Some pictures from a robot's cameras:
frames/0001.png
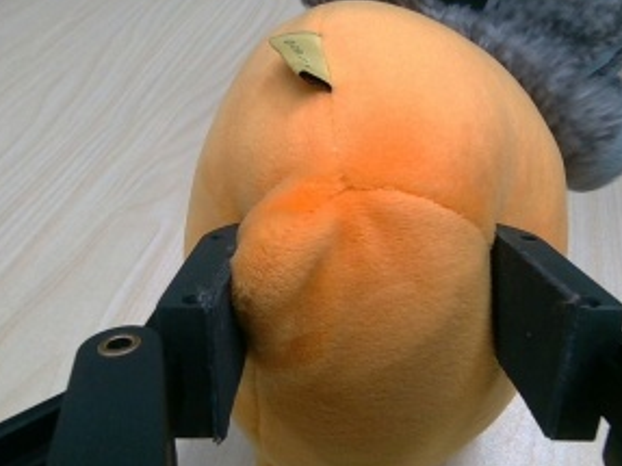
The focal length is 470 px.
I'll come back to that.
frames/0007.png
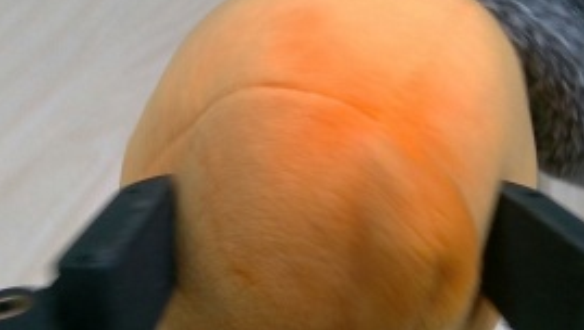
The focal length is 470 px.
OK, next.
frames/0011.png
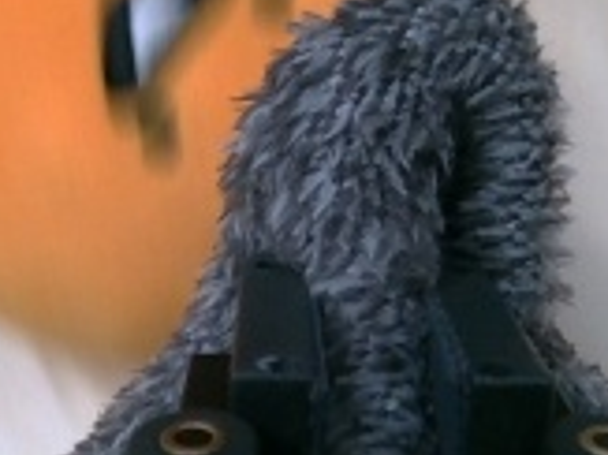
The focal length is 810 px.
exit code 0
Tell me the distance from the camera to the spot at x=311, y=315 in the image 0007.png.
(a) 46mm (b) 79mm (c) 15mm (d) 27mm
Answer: b
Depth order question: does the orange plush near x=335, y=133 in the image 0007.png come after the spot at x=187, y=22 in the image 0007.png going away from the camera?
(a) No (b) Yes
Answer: a
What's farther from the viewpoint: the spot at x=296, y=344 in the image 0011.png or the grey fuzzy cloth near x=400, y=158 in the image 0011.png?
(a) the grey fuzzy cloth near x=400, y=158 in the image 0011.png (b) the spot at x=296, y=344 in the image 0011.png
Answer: a
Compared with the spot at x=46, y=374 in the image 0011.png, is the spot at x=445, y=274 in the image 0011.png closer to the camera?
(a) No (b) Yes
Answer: b
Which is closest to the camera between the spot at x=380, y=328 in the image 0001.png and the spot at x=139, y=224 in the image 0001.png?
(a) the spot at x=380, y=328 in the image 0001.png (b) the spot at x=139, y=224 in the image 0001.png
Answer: a
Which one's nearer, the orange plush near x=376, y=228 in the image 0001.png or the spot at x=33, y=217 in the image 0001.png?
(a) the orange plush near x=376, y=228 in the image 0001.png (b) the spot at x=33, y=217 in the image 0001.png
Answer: a
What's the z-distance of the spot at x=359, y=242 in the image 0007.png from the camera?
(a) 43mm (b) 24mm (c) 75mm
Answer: c
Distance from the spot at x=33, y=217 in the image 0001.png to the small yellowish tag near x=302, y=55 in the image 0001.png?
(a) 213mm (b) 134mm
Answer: a
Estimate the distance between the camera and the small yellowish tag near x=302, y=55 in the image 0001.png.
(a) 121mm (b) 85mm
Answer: b
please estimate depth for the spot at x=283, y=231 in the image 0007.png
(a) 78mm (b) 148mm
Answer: a
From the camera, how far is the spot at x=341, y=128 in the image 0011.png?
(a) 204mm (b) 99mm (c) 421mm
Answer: b
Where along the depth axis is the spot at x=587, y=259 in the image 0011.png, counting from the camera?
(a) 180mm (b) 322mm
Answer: a
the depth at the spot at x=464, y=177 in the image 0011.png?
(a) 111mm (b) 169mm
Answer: a
